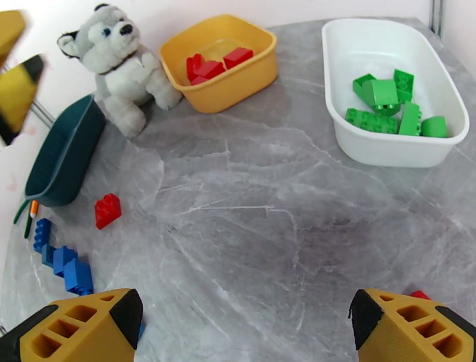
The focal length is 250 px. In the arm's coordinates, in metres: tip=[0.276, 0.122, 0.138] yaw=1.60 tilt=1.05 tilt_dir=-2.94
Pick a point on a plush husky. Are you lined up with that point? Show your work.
Plush husky: at (122, 65)
Where the gripper would land, going straight down: (290, 312)
Error right in the picture ≈ -0.200 m
Error up in the picture ≈ 0.315 m
Picture right, in the arm's axes = (cos(yaw), sin(yaw)) = (cos(1.60), sin(1.60)) = (-0.029, 1.000)
Picture up, in the arm's axes = (-sin(yaw), cos(yaw)) = (-1.000, -0.029)
Move = error right * picture right + error up * picture up = -0.200 * (-0.029, 1.000) + 0.315 * (-1.000, -0.029) = (-0.309, -0.209) m
Goal = tip + move = (0.276, 0.122) + (-0.309, -0.209) = (-0.033, -0.087) m
Length of the move = sqrt((-0.309)^2 + (-0.209)^2) = 0.373 m
Lined up (within 0.02 m)? 0.373 >= 0.02, so no
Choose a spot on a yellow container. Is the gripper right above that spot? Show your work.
Yellow container: at (238, 83)
Where the gripper would land, going straight down: (290, 312)
Error right in the picture ≈ -0.036 m
Error up in the picture ≈ 0.271 m
Picture right, in the arm's axes = (cos(yaw), sin(yaw)) = (cos(1.60), sin(1.60)) = (-0.029, 1.000)
Picture up, in the arm's axes = (-sin(yaw), cos(yaw)) = (-1.000, -0.029)
Move = error right * picture right + error up * picture up = -0.036 * (-0.029, 1.000) + 0.271 * (-1.000, -0.029) = (-0.270, -0.044) m
Goal = tip + move = (0.276, 0.122) + (-0.270, -0.044) = (0.006, 0.078) m
Length of the move = sqrt((-0.270)^2 + (-0.044)^2) = 0.274 m
Lined up (within 0.02 m)? 0.274 >= 0.02, so no
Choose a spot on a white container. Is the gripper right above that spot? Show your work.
White container: at (369, 47)
Where the gripper would land, going straight down: (290, 312)
Error right in the picture ≈ 0.175 m
Error up in the picture ≈ 0.342 m
Picture right, in the arm's axes = (cos(yaw), sin(yaw)) = (cos(1.60), sin(1.60)) = (-0.029, 1.000)
Picture up, in the arm's axes = (-sin(yaw), cos(yaw)) = (-1.000, -0.029)
Move = error right * picture right + error up * picture up = 0.175 * (-0.029, 1.000) + 0.342 * (-1.000, -0.029) = (-0.347, 0.165) m
Goal = tip + move = (0.276, 0.122) + (-0.347, 0.165) = (-0.071, 0.287) m
Length of the move = sqrt((-0.347)^2 + 0.165^2) = 0.384 m
Lined up (within 0.02 m)? 0.384 >= 0.02, so no
